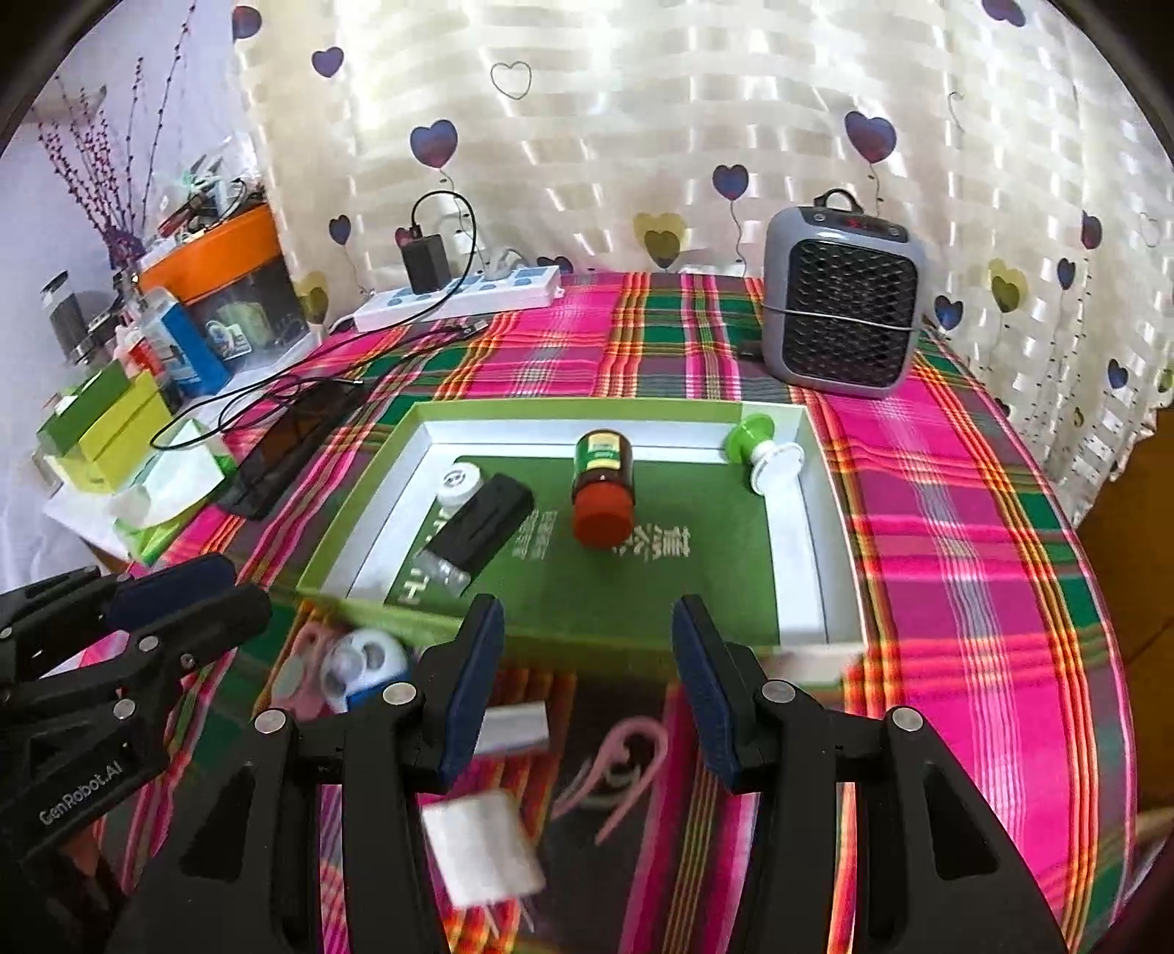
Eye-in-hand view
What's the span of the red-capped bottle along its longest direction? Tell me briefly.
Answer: About 6.1 cm.
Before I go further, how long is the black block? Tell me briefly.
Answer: Looks like 6.7 cm.
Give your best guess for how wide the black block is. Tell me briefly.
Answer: Close to 2.8 cm.
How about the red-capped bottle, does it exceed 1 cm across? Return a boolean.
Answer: True
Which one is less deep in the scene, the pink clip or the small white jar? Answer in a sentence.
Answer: The closer one is the pink clip.
